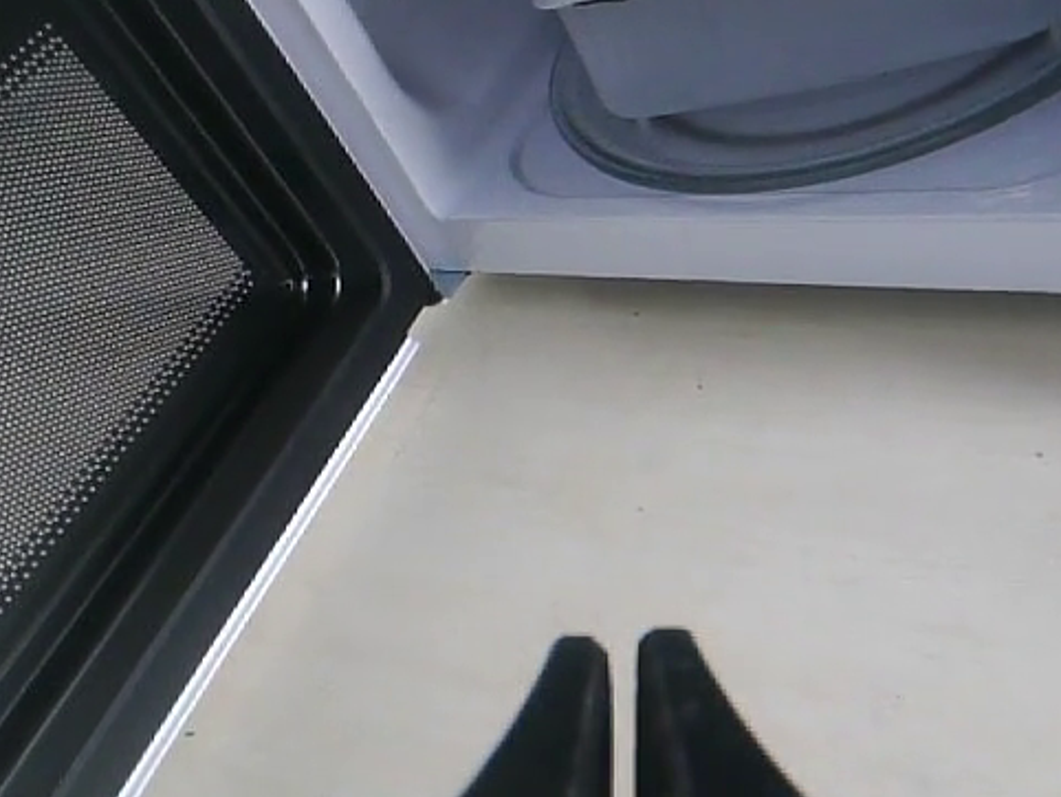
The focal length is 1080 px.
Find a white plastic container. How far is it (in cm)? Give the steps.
Location: (681, 25)
Edge pixels: (566, 28), (1046, 28)
Size in the image = 1046 − 566 = 480 px
True size ≈ 16.1 cm
Depth = focal length × true size ÷ size in the image = 1080 × 16.1 ÷ 480 = 36.2 cm
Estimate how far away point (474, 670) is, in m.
0.354
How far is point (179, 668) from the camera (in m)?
0.369
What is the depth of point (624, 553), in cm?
36.4
